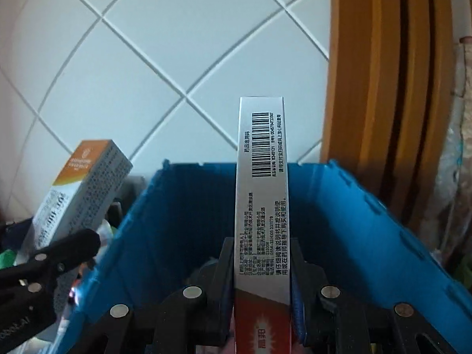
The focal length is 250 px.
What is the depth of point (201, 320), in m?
0.064
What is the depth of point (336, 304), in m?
0.065
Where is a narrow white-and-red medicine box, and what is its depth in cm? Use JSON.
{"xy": [262, 228], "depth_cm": 10.2}
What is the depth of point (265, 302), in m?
0.091
